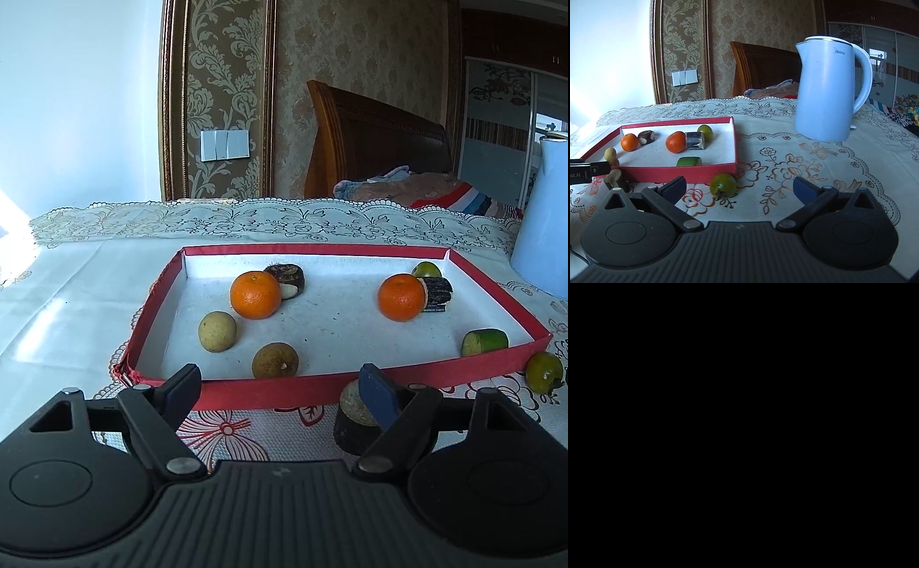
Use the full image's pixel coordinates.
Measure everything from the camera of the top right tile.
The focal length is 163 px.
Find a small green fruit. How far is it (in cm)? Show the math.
Location: (722, 186)
Edge pixels: (720, 173), (725, 198)
Size in the image = sqrt((725 - 720)^2 + (198 - 173)^2) = 25 px
True size ≈ 3.1 cm
Depth = focal length * true size / size in the image = 163 * 3.1 / 25 = 20.2 cm
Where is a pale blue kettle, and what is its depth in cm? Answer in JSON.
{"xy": [829, 91], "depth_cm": 29.0}
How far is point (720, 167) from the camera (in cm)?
20.6
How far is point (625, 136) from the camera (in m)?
0.295
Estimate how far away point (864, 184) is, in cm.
18.9
